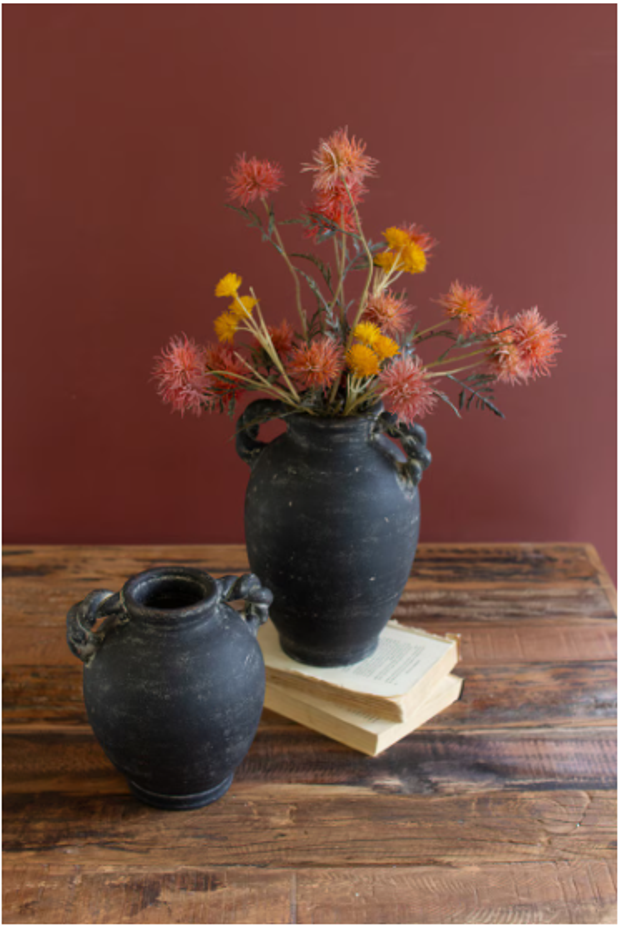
width across the stacked book at column 366, row 687 (m): 0.13
the small black clay vase at column 333, row 526 est. width (m): 0.17
the flower arrangement at column 341, row 326 real width (m): 0.34
longest extent of the small black clay vase at column 333, row 526 (m): 0.25
the stacked book at column 366, row 687 maximum length (m): 0.21
the vase rim at column 170, row 595 longest visible dimension (m): 0.09
